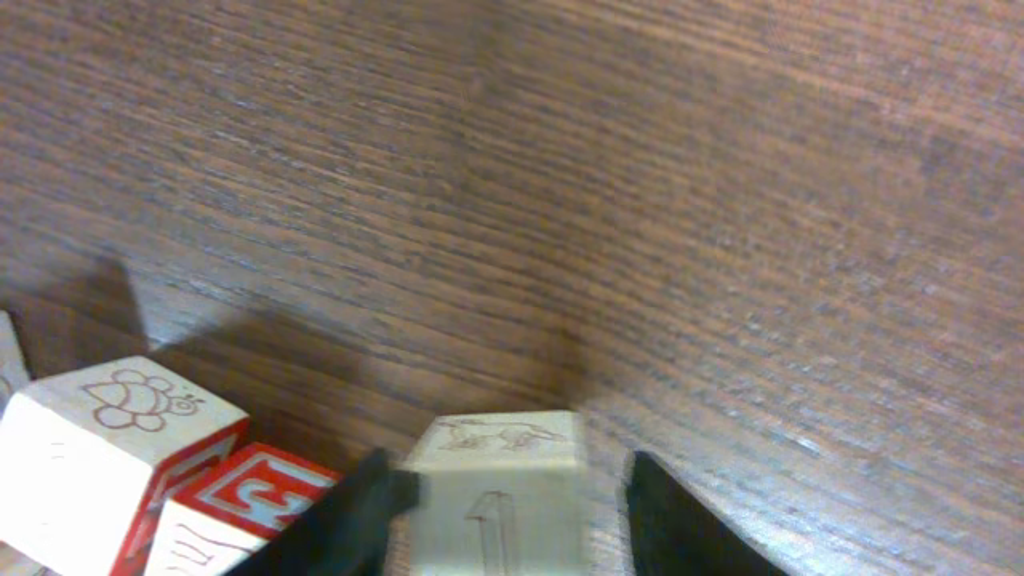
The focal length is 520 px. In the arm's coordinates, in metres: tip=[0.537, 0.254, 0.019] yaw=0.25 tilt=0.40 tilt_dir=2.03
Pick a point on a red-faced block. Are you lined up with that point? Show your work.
Red-faced block: pixel (229, 512)
Spot straight below the gripper: (506, 477)
Offset right in the image: about -0.052 m
Offset up in the image: about -0.008 m
Image right, in the arm's axes = (cos(yaw), sin(yaw)) = (cos(0.25), sin(0.25)) = (0.969, 0.247)
Image up, in the arm's axes = (-sin(yaw), cos(yaw)) = (-0.247, 0.969)
Move = offset right * image right + offset up * image up = -0.052 * (0.969, 0.247) + (-0.008) * (-0.247, 0.969) = (-0.048, -0.021) m
Target = tip + move = (0.537, 0.254) + (-0.048, -0.021) = (0.489, 0.233) m
Distance to move = sqrt((-0.048)^2 + (-0.021)^2) = 0.052 m
Lined up (within 0.02 m)? 0.052 >= 0.02, so no
